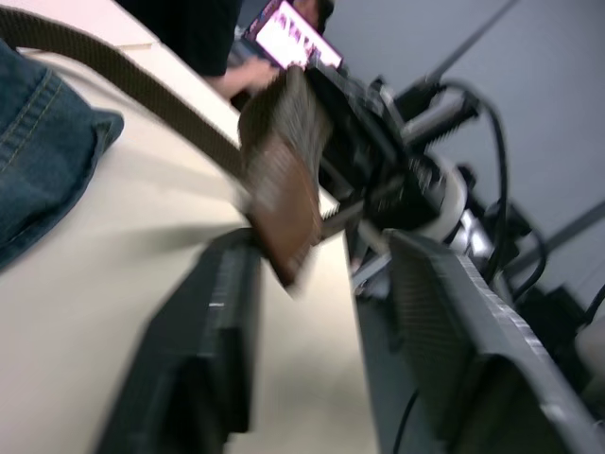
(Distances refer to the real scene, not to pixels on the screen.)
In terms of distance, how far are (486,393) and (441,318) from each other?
14 millimetres

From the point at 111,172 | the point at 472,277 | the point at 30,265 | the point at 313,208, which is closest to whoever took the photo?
the point at 472,277

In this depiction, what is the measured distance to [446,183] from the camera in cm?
21.3

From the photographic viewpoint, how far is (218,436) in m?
0.065

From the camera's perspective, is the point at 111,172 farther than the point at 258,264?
Yes

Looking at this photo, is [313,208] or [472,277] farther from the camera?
[313,208]

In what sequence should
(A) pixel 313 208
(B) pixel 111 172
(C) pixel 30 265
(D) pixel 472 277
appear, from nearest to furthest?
(D) pixel 472 277, (A) pixel 313 208, (C) pixel 30 265, (B) pixel 111 172

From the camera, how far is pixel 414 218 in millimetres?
212

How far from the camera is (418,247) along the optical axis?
8.0 cm

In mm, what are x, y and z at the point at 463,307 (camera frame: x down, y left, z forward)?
(14, -28, 63)

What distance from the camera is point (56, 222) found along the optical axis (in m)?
0.195

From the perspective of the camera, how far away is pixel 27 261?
0.609 feet

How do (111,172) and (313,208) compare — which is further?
(111,172)

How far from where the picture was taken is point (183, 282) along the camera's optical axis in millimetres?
68

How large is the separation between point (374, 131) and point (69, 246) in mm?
178

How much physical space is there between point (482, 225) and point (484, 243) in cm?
1.3

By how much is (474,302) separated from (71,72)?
34.9 cm

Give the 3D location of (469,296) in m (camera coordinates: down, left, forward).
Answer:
(0.012, -0.029, 0.065)

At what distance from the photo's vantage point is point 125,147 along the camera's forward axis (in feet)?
0.950

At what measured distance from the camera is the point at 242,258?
7.4 cm

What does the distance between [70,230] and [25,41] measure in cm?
16.2

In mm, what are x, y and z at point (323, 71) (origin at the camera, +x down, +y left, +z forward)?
(-71, -10, 171)
